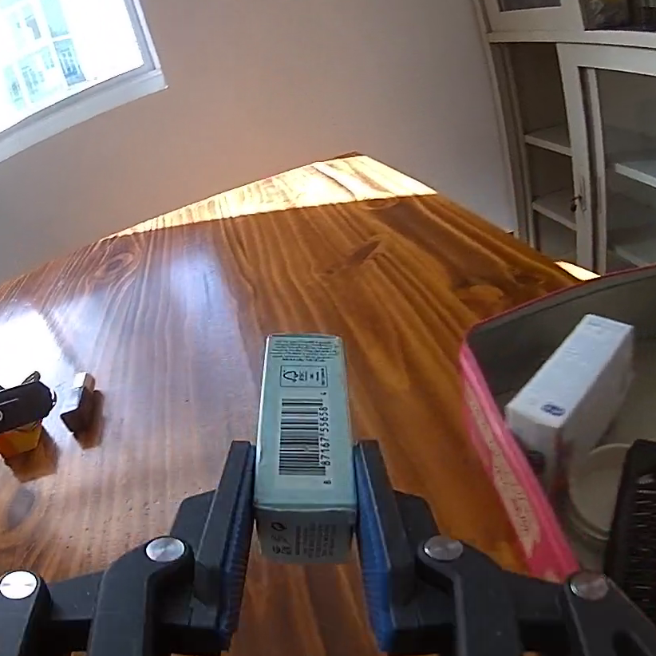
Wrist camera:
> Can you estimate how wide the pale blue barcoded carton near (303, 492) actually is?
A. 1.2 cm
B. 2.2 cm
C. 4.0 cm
B.
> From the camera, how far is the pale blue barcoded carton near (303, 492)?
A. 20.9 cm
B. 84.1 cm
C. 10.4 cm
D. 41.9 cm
C.
